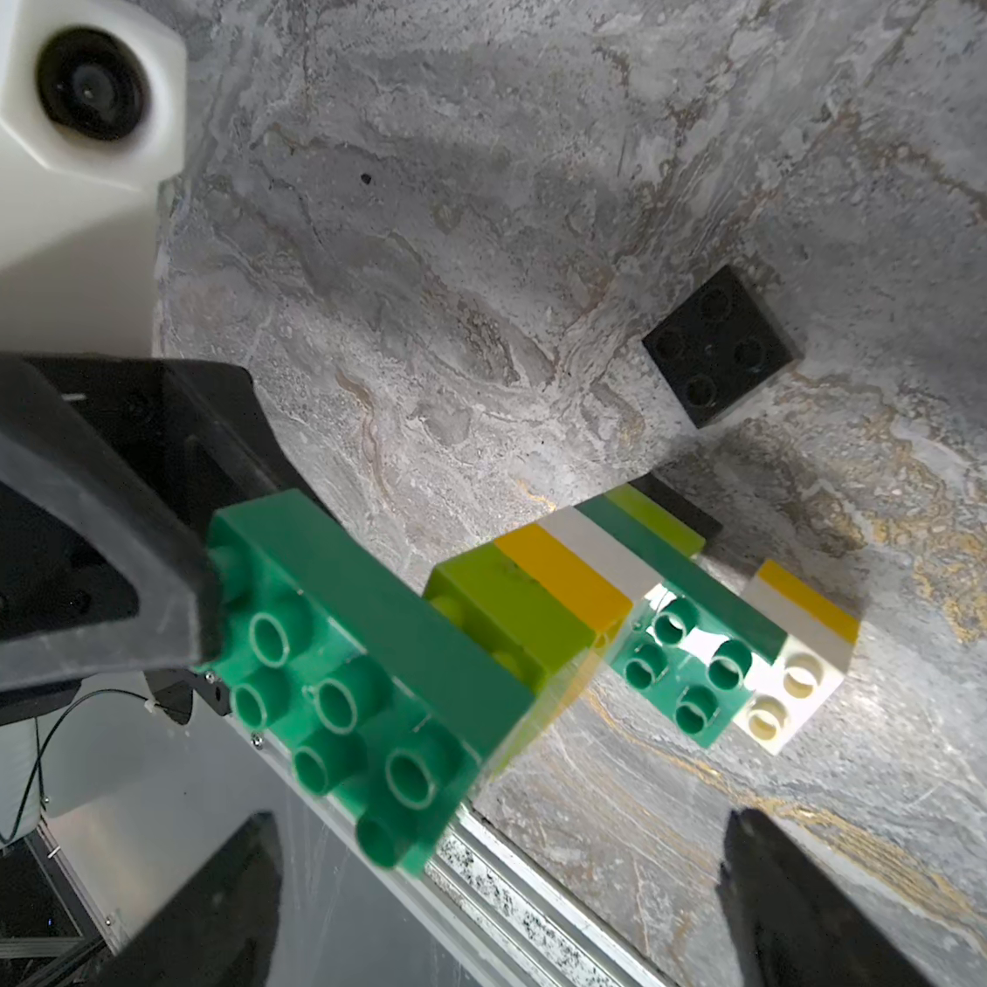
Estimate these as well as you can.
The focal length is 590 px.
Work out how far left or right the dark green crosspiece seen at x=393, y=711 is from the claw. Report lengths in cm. Left 2.0 cm.
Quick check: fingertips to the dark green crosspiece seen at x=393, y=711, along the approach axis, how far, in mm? About 9 mm.
